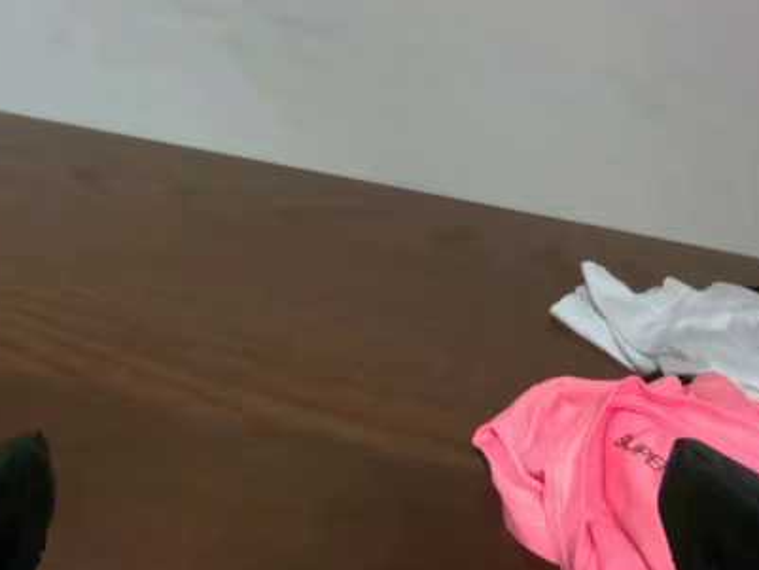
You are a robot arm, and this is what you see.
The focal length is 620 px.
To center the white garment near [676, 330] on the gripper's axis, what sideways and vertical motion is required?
To center the white garment near [676, 330] on the tool axis, the gripper moves 21.6 cm to the right and 14.5 cm down.
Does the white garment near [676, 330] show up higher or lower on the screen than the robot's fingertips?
In the image, the white garment near [676, 330] appears higher than the robot's fingertips.
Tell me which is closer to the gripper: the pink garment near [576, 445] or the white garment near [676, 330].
If you compare the pink garment near [576, 445] and the white garment near [676, 330], the one nearest the gripper jaws is the pink garment.
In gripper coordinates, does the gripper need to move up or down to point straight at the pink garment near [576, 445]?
To aim directly at the pink garment near [576, 445], the end effector must shift, in its own frame, down.
